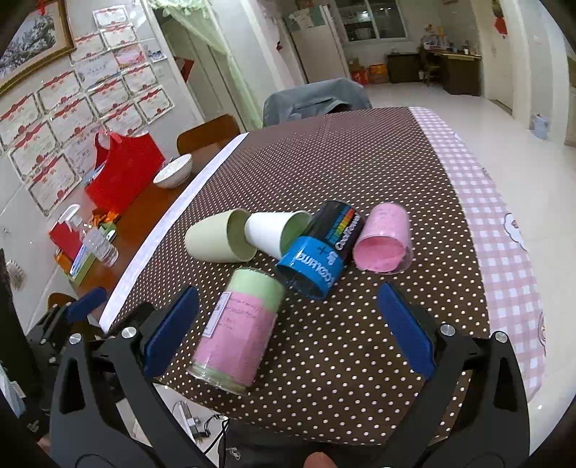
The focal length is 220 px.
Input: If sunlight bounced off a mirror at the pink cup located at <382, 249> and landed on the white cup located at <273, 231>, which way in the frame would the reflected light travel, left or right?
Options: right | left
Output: left
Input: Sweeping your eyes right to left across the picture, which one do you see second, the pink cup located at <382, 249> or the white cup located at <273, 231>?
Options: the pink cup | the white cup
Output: the white cup
